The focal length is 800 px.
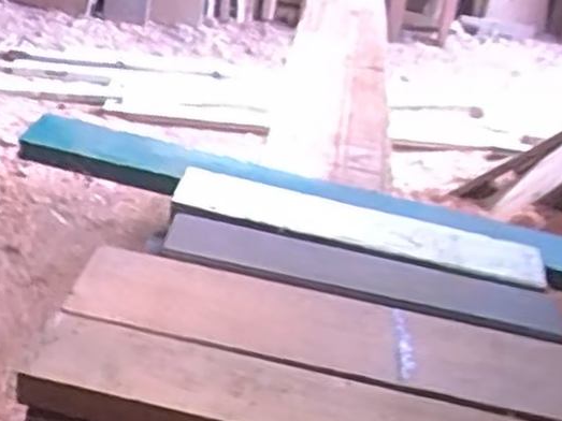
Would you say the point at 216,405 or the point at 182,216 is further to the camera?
the point at 182,216

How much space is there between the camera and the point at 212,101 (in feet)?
9.049

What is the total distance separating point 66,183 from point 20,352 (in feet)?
2.146

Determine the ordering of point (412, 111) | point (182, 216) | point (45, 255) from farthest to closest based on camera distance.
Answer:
point (412, 111) > point (45, 255) > point (182, 216)

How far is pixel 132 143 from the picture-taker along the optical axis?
3.419 feet

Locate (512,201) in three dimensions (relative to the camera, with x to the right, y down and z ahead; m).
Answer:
(0.614, -0.024, 2.145)

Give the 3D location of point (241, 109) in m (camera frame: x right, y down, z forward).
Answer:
(-0.135, -0.345, 2.705)

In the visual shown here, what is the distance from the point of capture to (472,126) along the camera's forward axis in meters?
2.857

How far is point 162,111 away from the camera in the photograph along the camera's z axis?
8.923 feet

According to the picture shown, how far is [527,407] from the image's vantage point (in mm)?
703

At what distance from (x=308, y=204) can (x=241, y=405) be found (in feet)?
1.178

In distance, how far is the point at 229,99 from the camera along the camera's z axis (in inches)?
108.52

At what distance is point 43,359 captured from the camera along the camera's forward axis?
641mm

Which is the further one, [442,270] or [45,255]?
[45,255]

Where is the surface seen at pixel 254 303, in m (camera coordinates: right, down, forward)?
(-0.026, 0.088, 0.758)

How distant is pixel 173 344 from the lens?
68.2cm

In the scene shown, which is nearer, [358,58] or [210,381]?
[210,381]

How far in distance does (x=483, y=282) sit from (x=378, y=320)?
15.2cm

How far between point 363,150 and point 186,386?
0.691m

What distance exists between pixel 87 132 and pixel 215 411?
53.9 cm

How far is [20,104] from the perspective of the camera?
2627mm

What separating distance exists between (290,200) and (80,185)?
1402 millimetres

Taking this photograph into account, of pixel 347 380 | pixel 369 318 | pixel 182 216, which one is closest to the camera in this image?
pixel 347 380
